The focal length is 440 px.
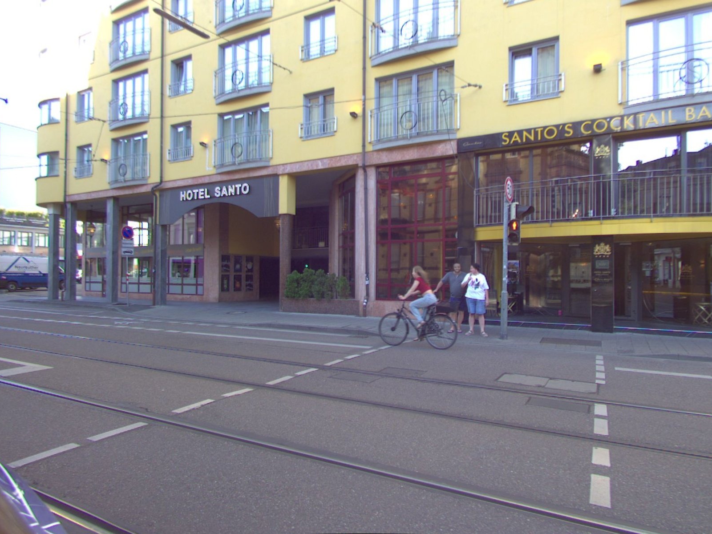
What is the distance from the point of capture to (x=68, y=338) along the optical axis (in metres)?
10.6

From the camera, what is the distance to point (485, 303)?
10.9m

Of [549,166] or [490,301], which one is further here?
[549,166]

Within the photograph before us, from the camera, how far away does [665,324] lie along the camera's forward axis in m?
11.2

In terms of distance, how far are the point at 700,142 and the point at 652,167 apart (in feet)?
3.66

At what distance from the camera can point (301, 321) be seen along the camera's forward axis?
13.9 metres

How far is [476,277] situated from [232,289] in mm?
14784

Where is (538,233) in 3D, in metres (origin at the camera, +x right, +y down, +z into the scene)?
(4.74, -0.84, 11.40)

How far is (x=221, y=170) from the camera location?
17.5 metres

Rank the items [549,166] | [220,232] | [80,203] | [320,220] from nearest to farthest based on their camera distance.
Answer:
[549,166] < [220,232] < [80,203] < [320,220]

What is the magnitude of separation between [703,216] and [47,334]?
15769 millimetres

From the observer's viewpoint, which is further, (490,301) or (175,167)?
(175,167)

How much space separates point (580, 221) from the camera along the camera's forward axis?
1084cm

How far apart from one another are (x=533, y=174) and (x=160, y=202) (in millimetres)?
15348

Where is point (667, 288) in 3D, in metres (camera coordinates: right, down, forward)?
(12.18, 0.80, 17.09)

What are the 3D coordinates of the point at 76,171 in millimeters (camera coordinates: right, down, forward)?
(-14059, -4672, 22680)

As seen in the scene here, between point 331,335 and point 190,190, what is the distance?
34.4 feet

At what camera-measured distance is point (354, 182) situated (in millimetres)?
15829

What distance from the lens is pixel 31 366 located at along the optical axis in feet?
23.3

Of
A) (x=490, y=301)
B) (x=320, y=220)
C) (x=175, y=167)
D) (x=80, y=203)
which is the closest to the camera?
(x=490, y=301)

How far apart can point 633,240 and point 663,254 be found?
10800 millimetres

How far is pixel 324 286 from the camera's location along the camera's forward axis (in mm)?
15501

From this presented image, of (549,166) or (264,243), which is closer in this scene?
(549,166)
